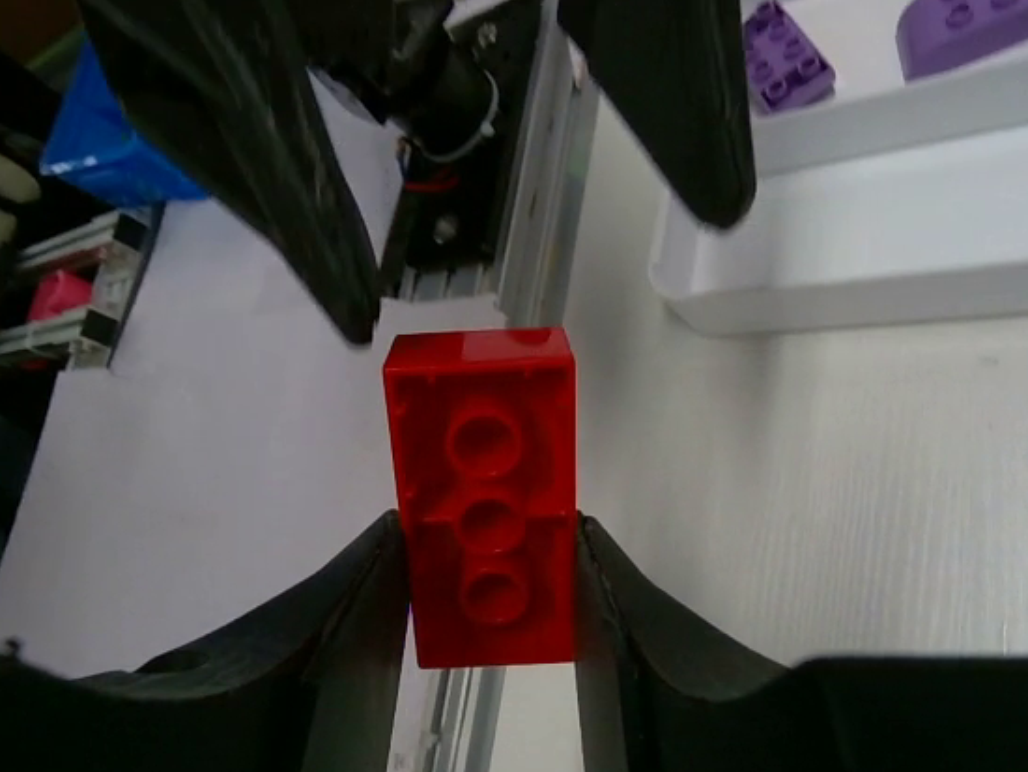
- The gripper's maximum opening is 0.018 metres. Is the red lego at (481, 402) too wide to go between the fingers? Reply YES or NO.
- YES
- Measured from the camera's view, what's the offset of the red lego at (481, 402) from the white tray at (1000, 223) in left/right, up/down and forward/back? (Unit: metres) No need to be exact.
- Left: 0.20 metres, down: 0.08 metres, back: 0.16 metres
- To reach the purple lego at (789, 73), does the red lego at (481, 402) need to go left or right, judging by the image?
- Right
